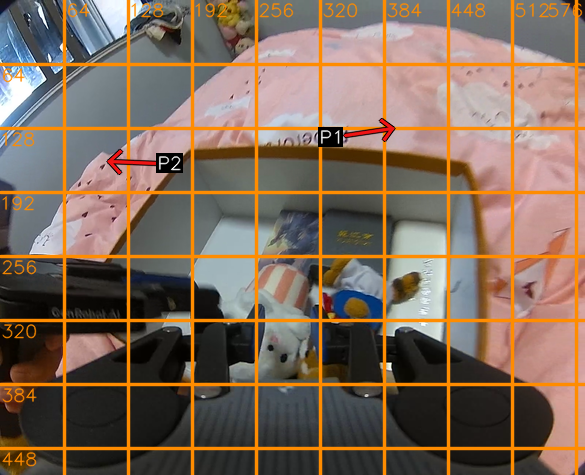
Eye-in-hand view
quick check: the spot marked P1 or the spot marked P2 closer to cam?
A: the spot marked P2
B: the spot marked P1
B: the spot marked P1
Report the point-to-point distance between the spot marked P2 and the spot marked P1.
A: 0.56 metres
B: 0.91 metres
A: 0.56 metres
